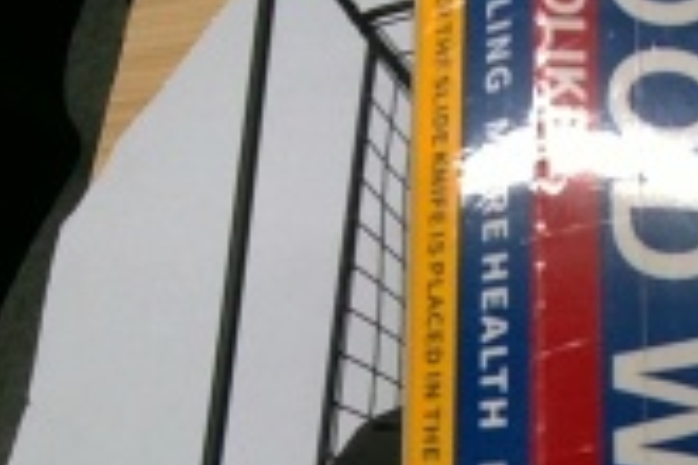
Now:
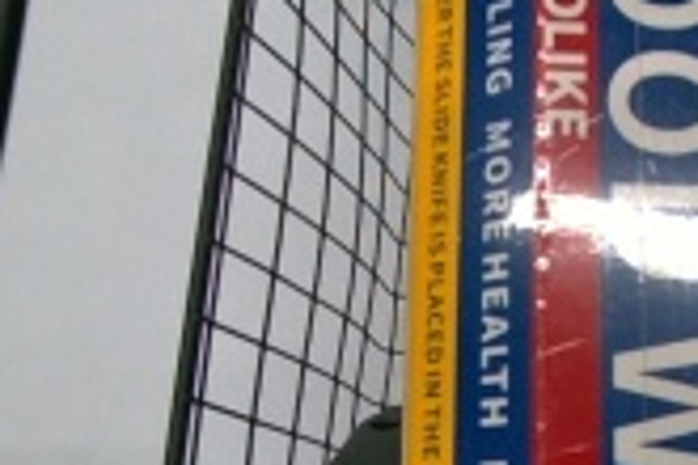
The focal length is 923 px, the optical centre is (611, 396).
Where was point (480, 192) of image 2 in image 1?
moved
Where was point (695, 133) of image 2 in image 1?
moved
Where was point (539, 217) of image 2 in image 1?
moved
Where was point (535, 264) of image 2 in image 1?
moved
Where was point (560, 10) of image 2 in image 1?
moved
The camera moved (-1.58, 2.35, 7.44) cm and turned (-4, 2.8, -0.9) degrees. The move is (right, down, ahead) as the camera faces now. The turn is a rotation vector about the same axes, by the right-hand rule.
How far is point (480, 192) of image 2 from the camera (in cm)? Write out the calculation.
Match in image 1: it moved, so can't triangulate
Depth by eye ≈ 6.9 cm
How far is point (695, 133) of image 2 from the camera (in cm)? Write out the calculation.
Match in image 1: it moved, so can't triangulate
Depth by eye ≈ 6.9 cm
